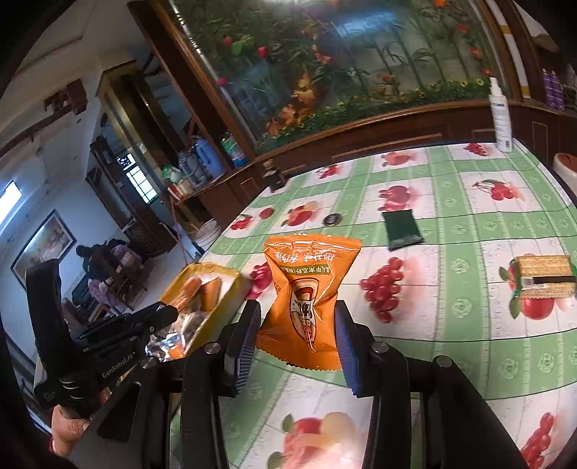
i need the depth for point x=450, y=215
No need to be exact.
27cm.
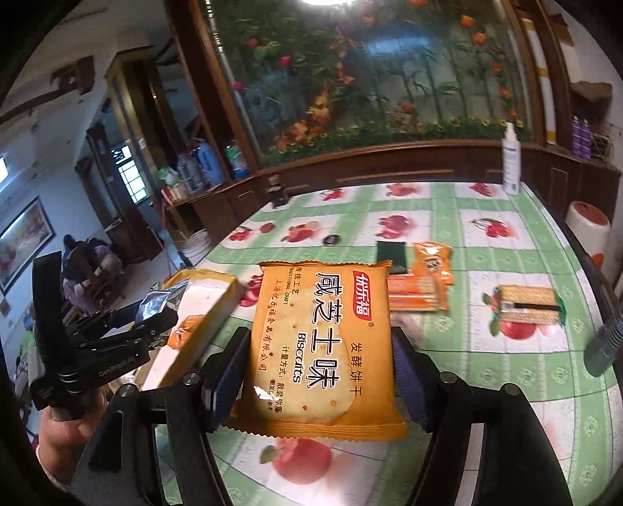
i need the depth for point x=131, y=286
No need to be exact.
263cm.
